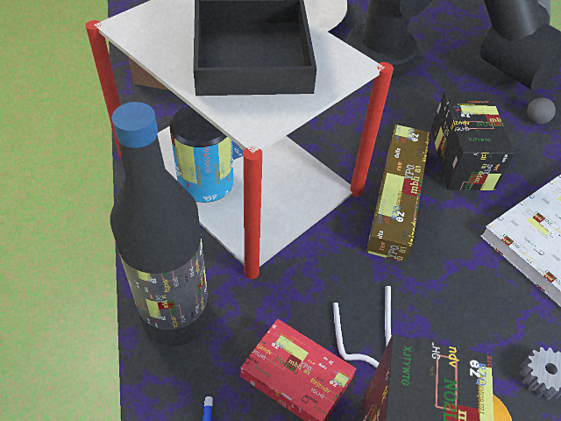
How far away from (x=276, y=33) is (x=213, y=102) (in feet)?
0.425

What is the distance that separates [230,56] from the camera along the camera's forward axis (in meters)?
0.594

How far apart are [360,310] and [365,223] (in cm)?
12.8

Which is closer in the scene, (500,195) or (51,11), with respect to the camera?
(500,195)

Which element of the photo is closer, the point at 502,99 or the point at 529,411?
the point at 529,411

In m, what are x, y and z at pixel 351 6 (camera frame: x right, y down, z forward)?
(0.131, -0.379, 1.042)

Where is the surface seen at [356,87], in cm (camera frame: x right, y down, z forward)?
(7.8, -12.7, 58.0)

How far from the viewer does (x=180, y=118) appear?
0.668 metres

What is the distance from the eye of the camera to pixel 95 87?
1990mm

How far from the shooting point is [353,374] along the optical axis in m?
0.586

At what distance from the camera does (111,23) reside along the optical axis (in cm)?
62.7

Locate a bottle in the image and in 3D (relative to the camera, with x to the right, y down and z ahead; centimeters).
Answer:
(158,234), at (-10.1, 2.0, 46.1)

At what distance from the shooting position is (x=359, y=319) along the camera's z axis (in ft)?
2.110

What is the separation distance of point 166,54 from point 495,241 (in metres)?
0.457

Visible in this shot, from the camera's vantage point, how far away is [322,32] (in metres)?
0.634

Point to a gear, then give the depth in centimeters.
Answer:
(543, 373), 58.8 centimeters

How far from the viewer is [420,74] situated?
0.926m

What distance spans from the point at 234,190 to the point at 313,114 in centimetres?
22.8
